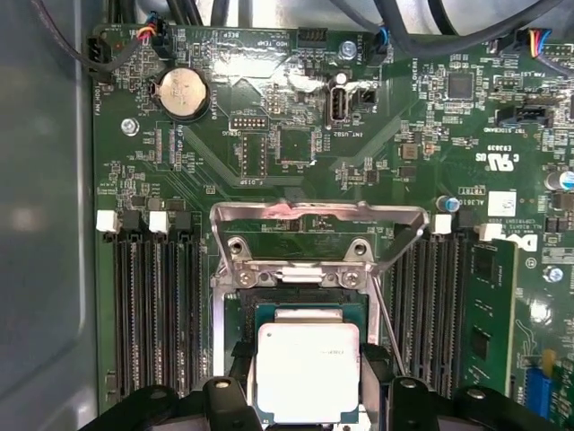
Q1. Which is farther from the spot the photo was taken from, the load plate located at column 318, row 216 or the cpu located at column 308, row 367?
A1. The load plate

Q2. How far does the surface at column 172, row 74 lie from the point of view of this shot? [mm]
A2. 149 mm

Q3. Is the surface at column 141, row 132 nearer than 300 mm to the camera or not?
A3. Yes

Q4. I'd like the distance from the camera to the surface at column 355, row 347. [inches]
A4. 6 in

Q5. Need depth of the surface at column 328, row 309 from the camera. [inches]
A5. 6 in

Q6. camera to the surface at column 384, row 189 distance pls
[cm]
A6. 16 cm

